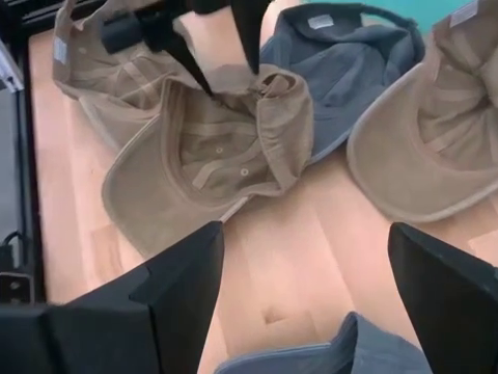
**For the fingertips, which is closer: the hat @ (x=451, y=131) or the grey cap @ (x=366, y=351)?**
the grey cap

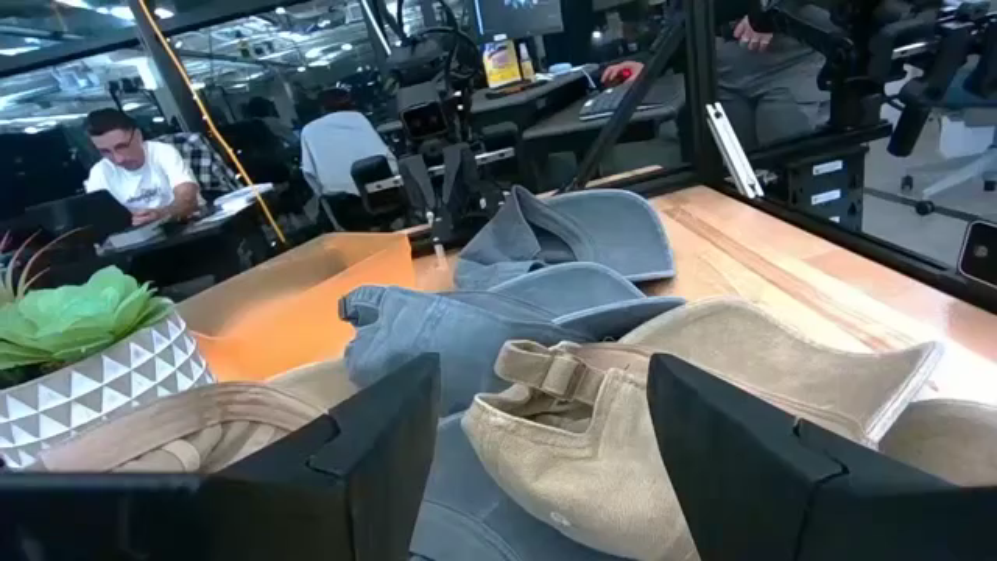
**For the fingertips, which is closer: the plant @ (x=64, y=321) or the tan hat @ (x=940, y=438)?**
the tan hat

